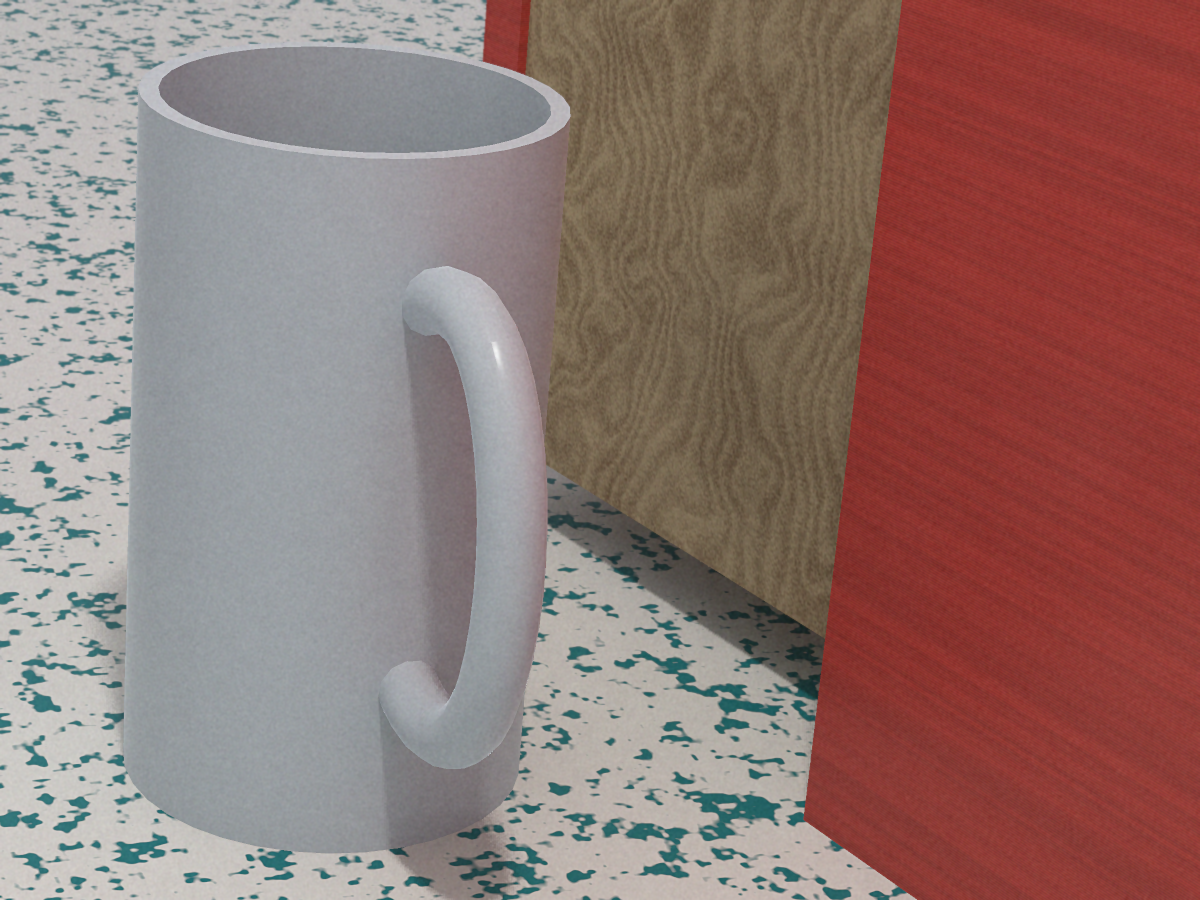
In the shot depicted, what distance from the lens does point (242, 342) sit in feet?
1.423

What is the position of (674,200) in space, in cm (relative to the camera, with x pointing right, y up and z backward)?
(1.3, 4.5, -53.1)

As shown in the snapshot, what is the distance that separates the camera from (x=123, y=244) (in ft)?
2.405

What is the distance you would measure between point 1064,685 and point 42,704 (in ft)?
0.586

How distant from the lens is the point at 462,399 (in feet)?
1.449

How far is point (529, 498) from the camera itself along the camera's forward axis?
41.0cm

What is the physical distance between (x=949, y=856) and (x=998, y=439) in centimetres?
6.9

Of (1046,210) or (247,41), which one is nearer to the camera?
(1046,210)

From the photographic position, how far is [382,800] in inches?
18.18

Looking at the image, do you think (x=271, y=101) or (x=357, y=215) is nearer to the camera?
(x=357, y=215)

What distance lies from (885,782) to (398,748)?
77mm

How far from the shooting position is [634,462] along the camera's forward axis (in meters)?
0.554

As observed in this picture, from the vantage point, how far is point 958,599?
44.5 centimetres

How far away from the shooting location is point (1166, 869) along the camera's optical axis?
0.417m

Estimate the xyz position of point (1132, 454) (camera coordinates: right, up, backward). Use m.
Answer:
(0.074, -0.001, -0.410)

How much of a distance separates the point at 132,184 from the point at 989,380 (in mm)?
397

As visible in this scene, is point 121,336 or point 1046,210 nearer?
point 1046,210

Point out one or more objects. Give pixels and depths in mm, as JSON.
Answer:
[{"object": "mug", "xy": [338, 438], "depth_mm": 437}]
